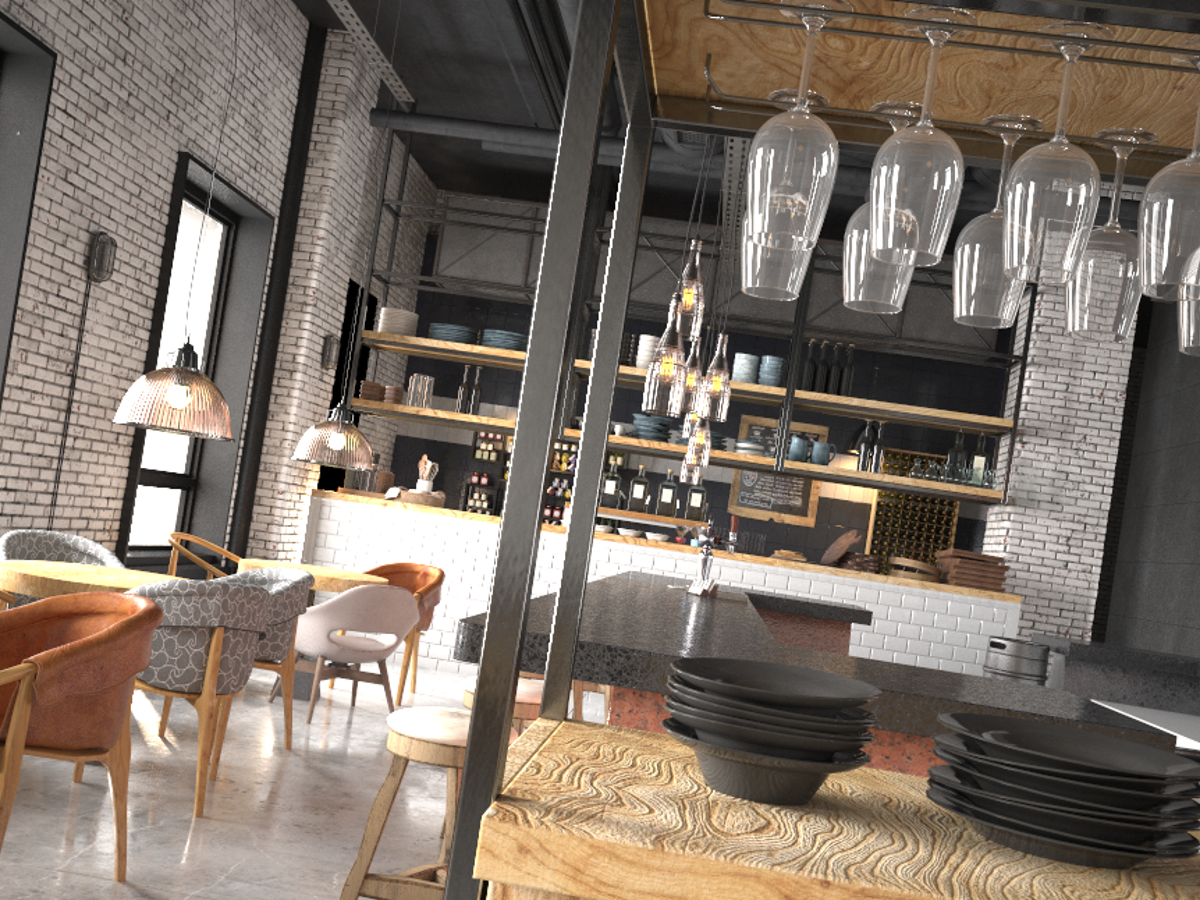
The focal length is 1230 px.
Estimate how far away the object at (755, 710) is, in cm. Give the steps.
Opposite edges: (669, 693), (871, 726)
Actual size ≈ 25.1 cm
Apparent size = sqrt((871 - 669)^2 + (726 - 693)^2) = 205 px
Depth = focal length * actual size / apparent size = 1230 * 25.1 / 205 = 150.6 cm
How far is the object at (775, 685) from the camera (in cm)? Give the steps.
Opposite edges: (673, 669), (878, 696)
Actual size ≈ 25.3 cm
Apparent size = sqrt((878 - 673)^2 + (696 - 669)^2) = 207 px
Depth = focal length * actual size / apparent size = 1230 * 25.3 / 207 = 150.3 cm
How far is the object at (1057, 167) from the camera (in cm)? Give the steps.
Opposite edges: (1070, 21), (1043, 284)
Actual size ≈ 29.2 cm
Apparent size = sqrt((1070 - 1043)^2 + (284 - 21)^2) = 264 px
Depth = focal length * actual size / apparent size = 1230 * 29.2 / 264 = 136.0 cm
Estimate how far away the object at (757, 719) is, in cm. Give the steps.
Opposite edges: (665, 707), (873, 724)
Actual size ≈ 25.7 cm
Apparent size = sqrt((873 - 665)^2 + (724 - 707)^2) = 209 px
Depth = focal length * actual size / apparent size = 1230 * 25.7 / 209 = 151.2 cm
